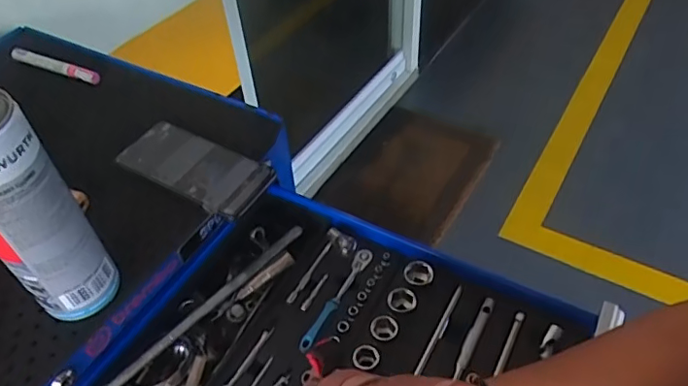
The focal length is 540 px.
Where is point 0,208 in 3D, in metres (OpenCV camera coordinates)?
(-0.224, 0.010, 0.352)

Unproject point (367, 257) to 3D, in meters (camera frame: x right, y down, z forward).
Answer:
(0.026, 0.070, 0.583)

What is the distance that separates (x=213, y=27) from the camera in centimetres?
121.1

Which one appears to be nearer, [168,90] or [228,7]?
[168,90]

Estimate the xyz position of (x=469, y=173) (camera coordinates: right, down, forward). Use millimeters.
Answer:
(419, -66, 1801)

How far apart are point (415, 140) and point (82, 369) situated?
4.888 feet

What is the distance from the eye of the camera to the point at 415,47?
225.3 cm

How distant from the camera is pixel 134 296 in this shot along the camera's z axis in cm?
48.8

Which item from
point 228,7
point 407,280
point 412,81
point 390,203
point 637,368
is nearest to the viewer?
point 637,368

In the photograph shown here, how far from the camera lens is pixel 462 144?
5.907ft

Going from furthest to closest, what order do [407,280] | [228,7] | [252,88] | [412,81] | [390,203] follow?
[412,81], [390,203], [252,88], [228,7], [407,280]

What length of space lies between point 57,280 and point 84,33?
929 millimetres

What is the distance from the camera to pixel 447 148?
1.808 m

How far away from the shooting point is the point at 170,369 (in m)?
0.508

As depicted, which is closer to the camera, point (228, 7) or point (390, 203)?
point (228, 7)

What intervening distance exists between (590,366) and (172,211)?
0.390 meters

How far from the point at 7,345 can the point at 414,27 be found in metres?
2.203

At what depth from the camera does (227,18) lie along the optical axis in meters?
1.202

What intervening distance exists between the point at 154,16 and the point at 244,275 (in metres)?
0.843

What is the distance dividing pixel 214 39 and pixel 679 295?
1.351m

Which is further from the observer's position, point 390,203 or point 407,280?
point 390,203

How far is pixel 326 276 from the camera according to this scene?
56.6cm

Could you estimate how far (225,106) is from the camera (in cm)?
63.7
